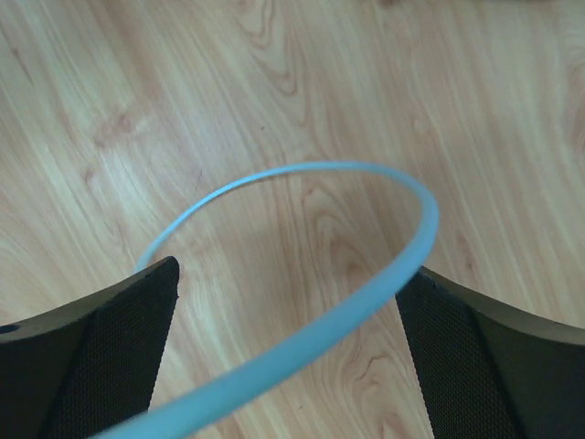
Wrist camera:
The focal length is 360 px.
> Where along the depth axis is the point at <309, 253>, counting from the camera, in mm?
It's roughly 209 mm from the lens.
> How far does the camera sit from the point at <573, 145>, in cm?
Somewhere near 20.3 cm.
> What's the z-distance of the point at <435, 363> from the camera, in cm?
The depth is 10.7 cm.
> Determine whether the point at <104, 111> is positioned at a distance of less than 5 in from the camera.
Nope
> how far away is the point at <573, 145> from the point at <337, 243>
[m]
Straight line: 0.148 m.
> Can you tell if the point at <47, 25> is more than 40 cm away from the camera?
Nope
